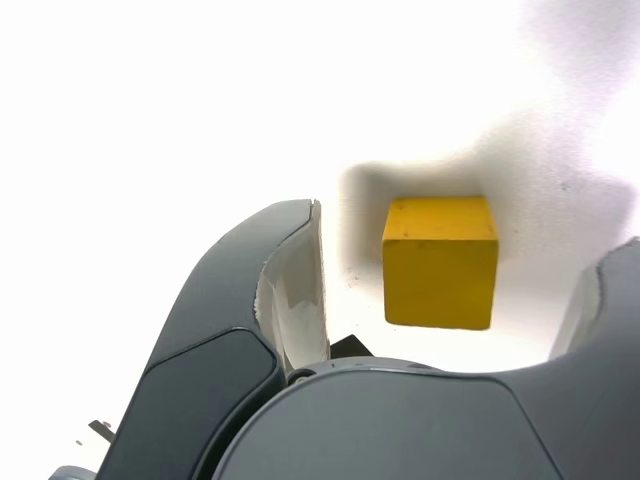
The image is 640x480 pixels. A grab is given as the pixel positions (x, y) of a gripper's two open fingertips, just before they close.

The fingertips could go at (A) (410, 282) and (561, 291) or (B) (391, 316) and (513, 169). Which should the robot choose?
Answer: B

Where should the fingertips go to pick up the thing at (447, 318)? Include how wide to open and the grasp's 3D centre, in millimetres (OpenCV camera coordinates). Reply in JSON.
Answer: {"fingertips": [[365, 245], [514, 250]], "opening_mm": 63, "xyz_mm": [52, 3, 171]}

